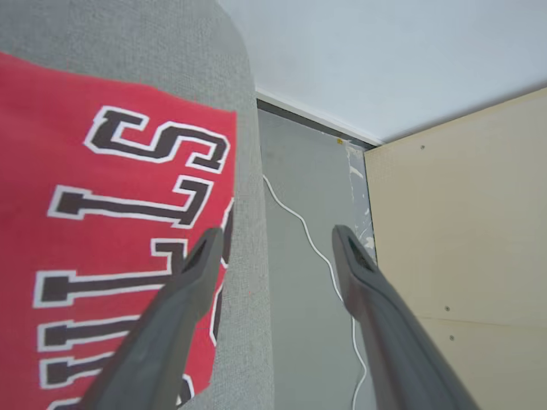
What's the difference between how far point (218, 106) is and how far point (439, 367) is from the camera? Roughly is fine.
21 centimeters
What's the difference between how far point (247, 154) is and how far point (74, 24) is from the camera? Roughly is fine.
9 centimeters
What's the difference between how far point (202, 134) is and how far point (403, 356) is from the camera? Roughly is fine.
17 centimeters
how far point (202, 134) from point (439, 367)
Roughly is fine.
22 centimeters
Point (119, 97): less than 46 centimeters from camera?
Yep
how far between point (403, 356) and point (119, 97)
Roughly is fine.
22 centimeters
